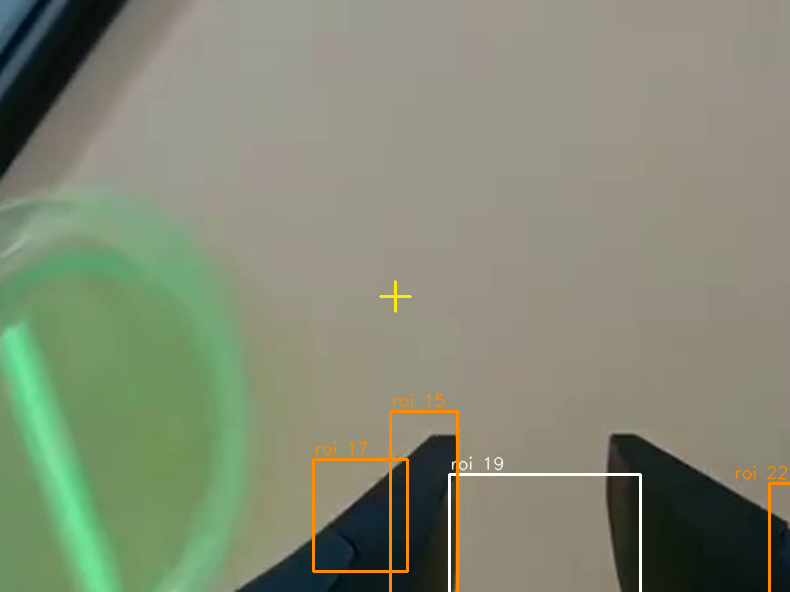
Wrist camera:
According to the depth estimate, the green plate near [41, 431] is 227 mm from the camera.
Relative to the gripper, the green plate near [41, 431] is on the left.
